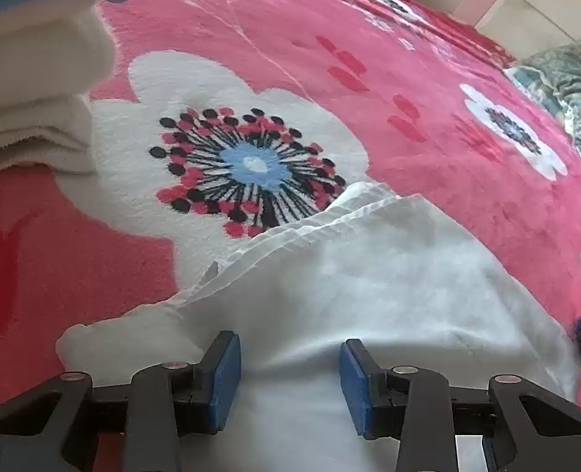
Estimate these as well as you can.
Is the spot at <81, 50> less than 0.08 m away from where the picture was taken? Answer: no
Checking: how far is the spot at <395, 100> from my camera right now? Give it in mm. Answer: 502 mm
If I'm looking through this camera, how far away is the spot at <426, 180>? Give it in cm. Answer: 38.1 cm
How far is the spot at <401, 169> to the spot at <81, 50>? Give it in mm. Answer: 259 mm
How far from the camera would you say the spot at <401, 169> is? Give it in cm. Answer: 36.8 cm
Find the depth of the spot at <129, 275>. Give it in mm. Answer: 181 mm
